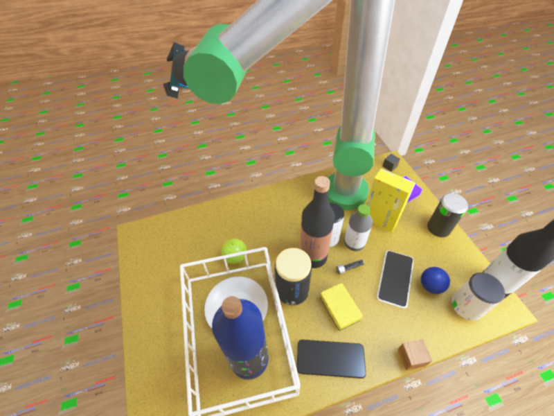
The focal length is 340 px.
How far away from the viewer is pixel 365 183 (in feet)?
3.394

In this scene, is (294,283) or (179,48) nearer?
(294,283)

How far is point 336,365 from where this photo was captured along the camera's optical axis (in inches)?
29.27

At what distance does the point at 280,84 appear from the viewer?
258.4 centimetres

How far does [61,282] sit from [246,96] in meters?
1.692

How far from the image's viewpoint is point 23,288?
5.222ft

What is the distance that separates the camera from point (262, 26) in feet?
1.926

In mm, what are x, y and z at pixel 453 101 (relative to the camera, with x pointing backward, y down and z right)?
(-2403, -758, 1256)

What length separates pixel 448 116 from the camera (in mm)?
2304

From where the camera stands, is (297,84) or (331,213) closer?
(331,213)

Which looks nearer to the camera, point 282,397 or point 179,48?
point 282,397

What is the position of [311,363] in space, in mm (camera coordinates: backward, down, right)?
(-747, 345, 78)

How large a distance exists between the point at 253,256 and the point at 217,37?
21.39 inches

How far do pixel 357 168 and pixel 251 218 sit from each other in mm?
341

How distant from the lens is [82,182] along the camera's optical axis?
2.007 meters

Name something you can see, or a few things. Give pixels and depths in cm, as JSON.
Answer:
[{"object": "jar", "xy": [293, 276], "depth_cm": 72.8}, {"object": "ball", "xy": [435, 280], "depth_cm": 80.5}, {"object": "block", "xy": [414, 354], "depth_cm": 71.8}, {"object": "bottle", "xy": [359, 229], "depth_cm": 84.7}]

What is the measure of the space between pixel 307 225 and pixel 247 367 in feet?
1.039

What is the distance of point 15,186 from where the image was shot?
1.996 metres
